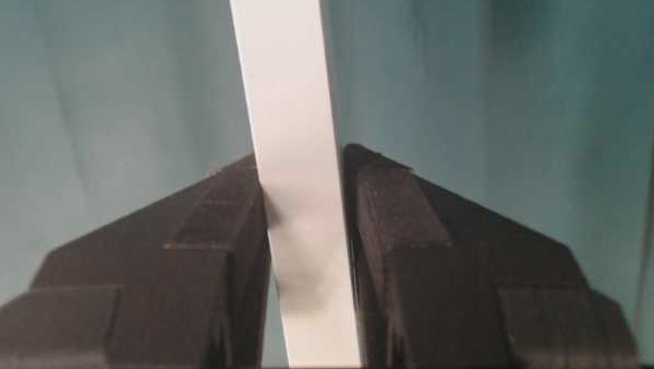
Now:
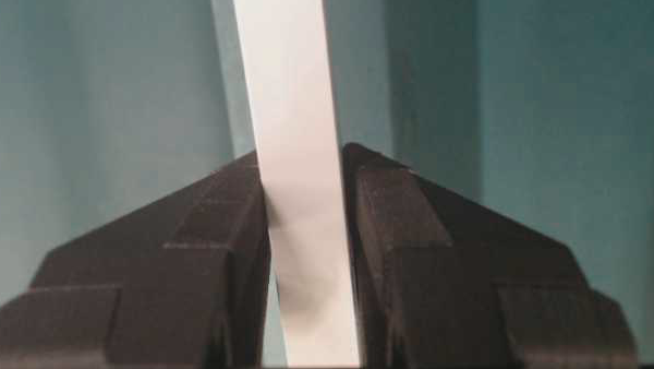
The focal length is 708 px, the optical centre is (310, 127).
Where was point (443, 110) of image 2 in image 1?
[441, 15]
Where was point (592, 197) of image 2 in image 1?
[544, 76]
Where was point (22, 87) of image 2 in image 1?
[157, 0]
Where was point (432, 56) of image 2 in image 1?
out of view
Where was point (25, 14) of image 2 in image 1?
out of view
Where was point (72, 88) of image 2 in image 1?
[190, 1]
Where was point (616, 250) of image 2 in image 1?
[562, 115]
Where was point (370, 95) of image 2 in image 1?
[391, 5]
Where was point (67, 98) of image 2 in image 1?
[186, 8]
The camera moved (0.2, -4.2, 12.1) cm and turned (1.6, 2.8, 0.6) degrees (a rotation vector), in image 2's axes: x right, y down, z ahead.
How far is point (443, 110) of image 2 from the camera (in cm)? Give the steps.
Match in image 1: (441, 15)
Lens distortion: small
With the camera's turn undone = (441, 15) rotated by (-1.6, -2.8, -0.6) degrees = (404, 35)
Parallax in y = 35 - 110 = -75 px
Pixels from centre = 35 - 127 = -92 px
Depth = (focal length * move down - pixels from centre * move ahead) / parallax = (708 * (-4.2) - (-92) * 12.1) / (-75) = (-2973.6 - (-1113.2)) / (-75) = -1860.4 / (-75) = 24.8 cm
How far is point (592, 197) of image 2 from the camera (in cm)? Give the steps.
Match in image 1: (544, 76)
Lens distortion: small
With the camera's turn undone = (544, 76) rotated by (-1.6, -2.8, -0.6) degrees = (505, 94)
Parallax in y = 94 - 197 = -103 px
Pixels from centre = 94 - 127 = -33 px
Depth = (focal length * move down - pixels from centre * move ahead) / parallax = (708 * (-4.2) - (-33) * 12.1) / (-103) = (-2973.6 - (-399.3)) / (-103) = -2574.3 / (-103) = 25.0 cm
